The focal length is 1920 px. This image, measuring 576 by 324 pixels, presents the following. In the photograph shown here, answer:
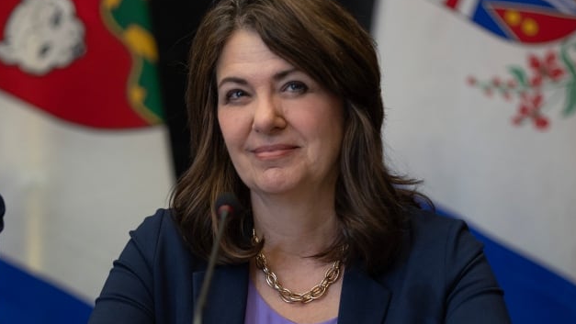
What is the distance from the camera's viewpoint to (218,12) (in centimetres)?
382

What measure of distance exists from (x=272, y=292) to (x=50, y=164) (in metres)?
1.54

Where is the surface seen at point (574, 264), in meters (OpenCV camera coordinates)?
(0.80, 0.29, 5.35)

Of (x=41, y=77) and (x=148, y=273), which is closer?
(x=148, y=273)

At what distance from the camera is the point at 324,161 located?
12.2 ft

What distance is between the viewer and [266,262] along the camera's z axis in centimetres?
386

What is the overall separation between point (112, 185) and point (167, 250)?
1441 millimetres

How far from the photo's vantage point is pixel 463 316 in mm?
3470

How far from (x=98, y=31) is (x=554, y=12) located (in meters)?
1.26

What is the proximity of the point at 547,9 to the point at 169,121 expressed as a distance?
1.13 meters

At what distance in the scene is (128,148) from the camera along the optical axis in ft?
17.3

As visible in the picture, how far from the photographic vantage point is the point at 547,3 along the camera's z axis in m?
5.29

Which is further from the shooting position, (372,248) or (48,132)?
(48,132)

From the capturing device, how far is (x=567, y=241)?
5.35 meters

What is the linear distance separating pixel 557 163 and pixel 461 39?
0.44 m

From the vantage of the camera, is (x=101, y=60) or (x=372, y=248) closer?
(x=372, y=248)

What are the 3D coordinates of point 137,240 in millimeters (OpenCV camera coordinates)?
(-303, 159, 3867)

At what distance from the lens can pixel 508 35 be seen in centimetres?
535

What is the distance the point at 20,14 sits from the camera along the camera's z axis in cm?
507

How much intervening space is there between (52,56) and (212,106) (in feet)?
4.35

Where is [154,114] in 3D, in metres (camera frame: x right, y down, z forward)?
(-0.37, -0.13, 5.30)
